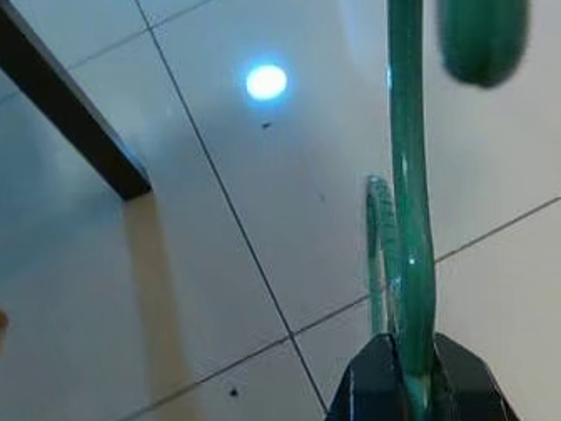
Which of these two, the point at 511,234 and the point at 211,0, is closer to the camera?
the point at 511,234

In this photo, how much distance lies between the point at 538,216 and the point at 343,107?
29.8cm

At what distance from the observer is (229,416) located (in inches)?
30.00

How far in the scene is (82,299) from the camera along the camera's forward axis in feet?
2.900

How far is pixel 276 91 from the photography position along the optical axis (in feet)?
3.170

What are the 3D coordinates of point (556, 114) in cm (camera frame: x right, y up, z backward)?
(35.1, 12.1, -84.1)

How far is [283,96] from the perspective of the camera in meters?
0.957

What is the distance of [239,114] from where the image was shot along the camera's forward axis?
955mm

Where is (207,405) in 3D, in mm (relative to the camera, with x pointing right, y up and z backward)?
(-83, -226, -777)

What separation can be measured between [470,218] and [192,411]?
0.397 m

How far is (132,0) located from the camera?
1116 mm

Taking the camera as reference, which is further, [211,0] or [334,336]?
[211,0]

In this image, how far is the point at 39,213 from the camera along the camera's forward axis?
0.963m

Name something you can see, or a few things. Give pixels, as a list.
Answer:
- green plastic hanger (403,127)

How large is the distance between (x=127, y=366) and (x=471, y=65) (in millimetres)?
812

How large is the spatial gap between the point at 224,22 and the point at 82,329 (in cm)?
49.5

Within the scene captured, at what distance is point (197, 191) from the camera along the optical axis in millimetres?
900
